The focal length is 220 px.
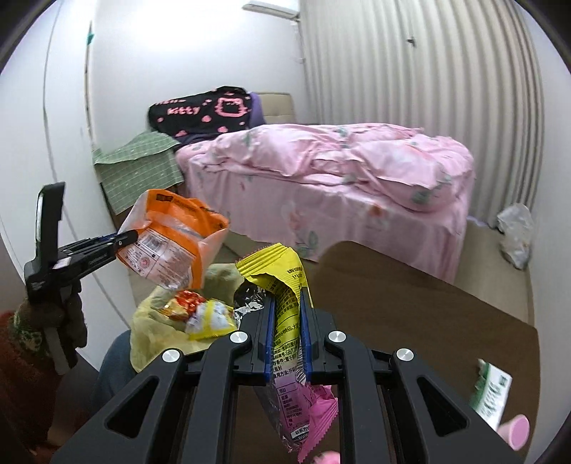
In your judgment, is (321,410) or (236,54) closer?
(321,410)

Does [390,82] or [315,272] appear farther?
[390,82]

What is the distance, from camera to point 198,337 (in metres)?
0.297

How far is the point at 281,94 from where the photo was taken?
2.156 metres

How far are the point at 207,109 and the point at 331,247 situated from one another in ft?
6.087

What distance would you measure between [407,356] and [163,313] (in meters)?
0.397

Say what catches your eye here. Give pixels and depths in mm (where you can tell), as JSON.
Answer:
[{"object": "white plastic bag", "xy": [514, 232]}, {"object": "pink bed", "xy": [339, 178], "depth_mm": 603}, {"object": "brown table", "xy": [410, 314], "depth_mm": 300}, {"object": "green carton", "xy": [493, 393]}, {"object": "yellow trash bag", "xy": [161, 332], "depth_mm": 291}, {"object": "pink cap", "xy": [516, 432]}]

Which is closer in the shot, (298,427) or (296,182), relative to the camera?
(298,427)

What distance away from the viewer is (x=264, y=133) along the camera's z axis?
0.700 m

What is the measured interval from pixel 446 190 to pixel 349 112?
221.2cm

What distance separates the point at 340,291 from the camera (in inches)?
13.87

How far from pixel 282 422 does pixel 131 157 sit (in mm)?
1668

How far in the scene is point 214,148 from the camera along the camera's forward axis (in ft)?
3.217

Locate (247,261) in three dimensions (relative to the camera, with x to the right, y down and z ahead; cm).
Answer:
(-2.1, 1.2, 11.7)

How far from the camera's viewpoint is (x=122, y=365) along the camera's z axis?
10.11 inches

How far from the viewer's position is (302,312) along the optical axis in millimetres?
97

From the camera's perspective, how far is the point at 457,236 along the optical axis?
16.92 inches

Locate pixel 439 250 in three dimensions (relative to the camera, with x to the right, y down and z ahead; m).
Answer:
(0.349, 0.024, 0.413)
